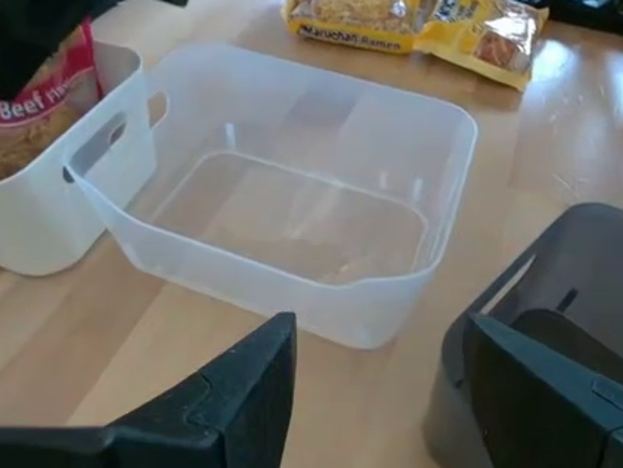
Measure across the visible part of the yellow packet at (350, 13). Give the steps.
True span ~ 12.9 cm
Edges: (282, 10), (415, 17)
Span in pixels = sqrt((415 - 282)**2 + (17 - 10)**2) = 133 px
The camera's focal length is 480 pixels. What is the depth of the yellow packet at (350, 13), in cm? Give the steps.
Distance = focal length * true span / span in pixels = 480 * 12.9 / 133 = 46.6 cm
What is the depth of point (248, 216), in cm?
33.0
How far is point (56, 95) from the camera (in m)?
0.279
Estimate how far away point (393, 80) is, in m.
0.442
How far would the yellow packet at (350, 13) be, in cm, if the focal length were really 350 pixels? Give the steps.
Distance = focal length * true span / span in pixels = 350 * 12.9 / 133 = 33.9 cm
